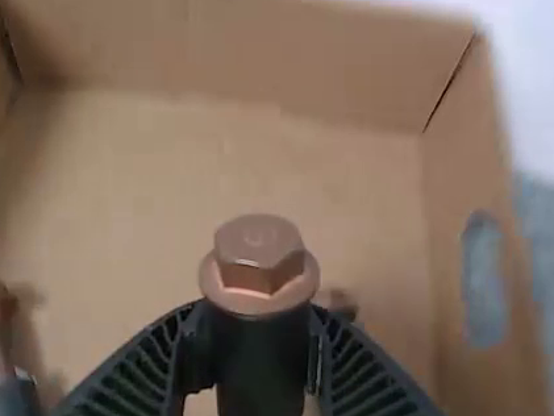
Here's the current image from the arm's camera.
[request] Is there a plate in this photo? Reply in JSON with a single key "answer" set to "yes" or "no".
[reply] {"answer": "no"}
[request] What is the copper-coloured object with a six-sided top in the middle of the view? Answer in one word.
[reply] Bolt
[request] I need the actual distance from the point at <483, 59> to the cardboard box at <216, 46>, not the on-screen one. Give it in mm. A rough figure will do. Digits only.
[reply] 105
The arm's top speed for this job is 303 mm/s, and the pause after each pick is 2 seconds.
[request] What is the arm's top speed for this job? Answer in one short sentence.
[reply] The arm's top speed is 303 mm/s.
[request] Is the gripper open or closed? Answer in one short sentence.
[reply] The gripper is closed around an object.
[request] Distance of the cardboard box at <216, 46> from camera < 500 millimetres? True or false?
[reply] true
